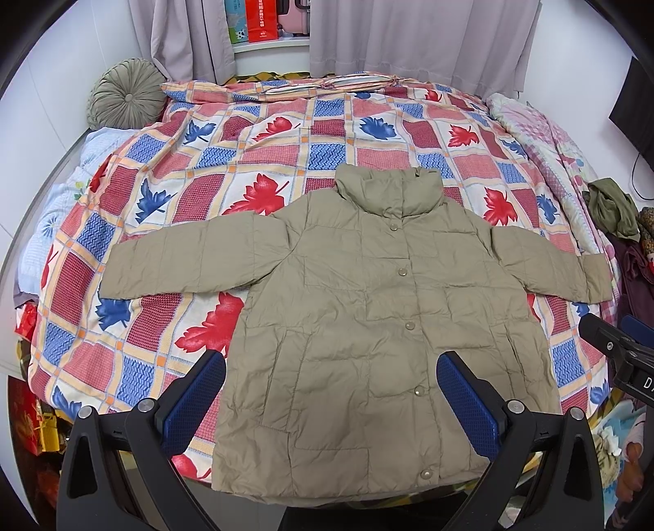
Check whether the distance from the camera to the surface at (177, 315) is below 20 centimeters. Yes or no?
no
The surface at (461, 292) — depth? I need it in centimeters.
roughly 41.2 centimeters
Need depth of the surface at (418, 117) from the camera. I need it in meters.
roughly 0.687 meters
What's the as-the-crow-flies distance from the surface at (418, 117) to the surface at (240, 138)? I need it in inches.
roughly 22.7 inches
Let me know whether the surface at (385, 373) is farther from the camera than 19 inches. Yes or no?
no
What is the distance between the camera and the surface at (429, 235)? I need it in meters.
roughly 0.478 meters
